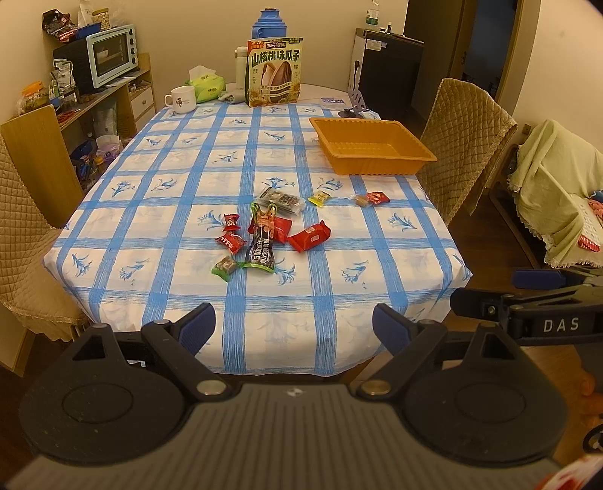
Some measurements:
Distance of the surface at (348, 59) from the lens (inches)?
About 54.3 inches from the camera.
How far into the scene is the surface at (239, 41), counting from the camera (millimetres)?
Approximately 1309 millimetres.
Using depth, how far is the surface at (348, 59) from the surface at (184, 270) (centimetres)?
They're about 153.8 centimetres apart.
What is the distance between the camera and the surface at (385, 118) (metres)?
That's 1.335 metres.
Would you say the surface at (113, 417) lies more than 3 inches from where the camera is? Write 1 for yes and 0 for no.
0
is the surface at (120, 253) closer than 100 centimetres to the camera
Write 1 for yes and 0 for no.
1
